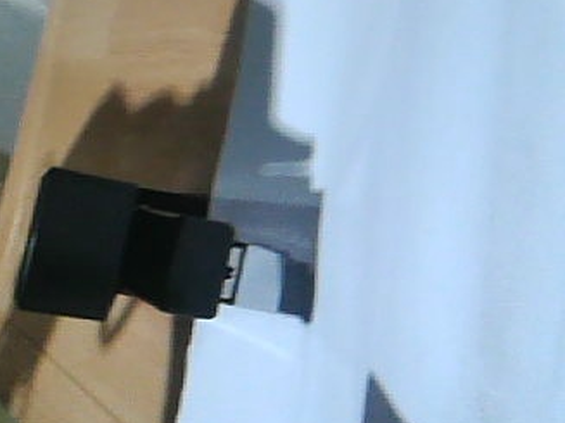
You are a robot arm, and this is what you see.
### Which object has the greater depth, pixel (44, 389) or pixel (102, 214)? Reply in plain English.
Pixel (44, 389) is more distant.

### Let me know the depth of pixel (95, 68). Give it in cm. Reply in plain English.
Estimated at 44.0 centimeters.

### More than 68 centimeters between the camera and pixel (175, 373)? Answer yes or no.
No

